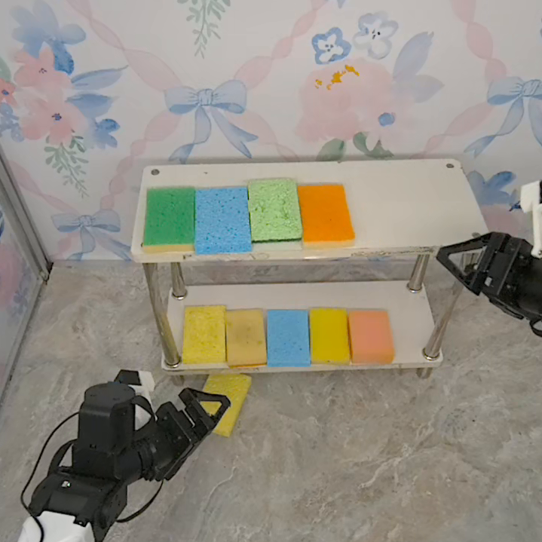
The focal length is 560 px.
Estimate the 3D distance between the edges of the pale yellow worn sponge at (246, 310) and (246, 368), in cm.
11.3
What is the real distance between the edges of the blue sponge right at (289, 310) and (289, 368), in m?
0.117
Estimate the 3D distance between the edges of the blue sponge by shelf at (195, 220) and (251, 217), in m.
0.077
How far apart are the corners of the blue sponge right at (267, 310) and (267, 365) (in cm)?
11.3
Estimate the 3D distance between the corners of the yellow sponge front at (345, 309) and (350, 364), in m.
0.109
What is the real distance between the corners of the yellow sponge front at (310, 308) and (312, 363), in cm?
11.4
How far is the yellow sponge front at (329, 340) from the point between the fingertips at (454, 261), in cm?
37.2
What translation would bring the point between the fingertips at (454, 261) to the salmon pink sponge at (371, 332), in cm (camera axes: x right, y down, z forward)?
-4.1, 8.9, 34.8
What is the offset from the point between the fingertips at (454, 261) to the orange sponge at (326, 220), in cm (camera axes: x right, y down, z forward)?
-14.1, -6.9, 11.4
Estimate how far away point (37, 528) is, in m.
0.537
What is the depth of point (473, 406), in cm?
101.1
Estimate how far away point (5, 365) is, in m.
1.122
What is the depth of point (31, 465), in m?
0.937
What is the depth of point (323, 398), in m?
1.020
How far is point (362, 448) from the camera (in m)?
0.963
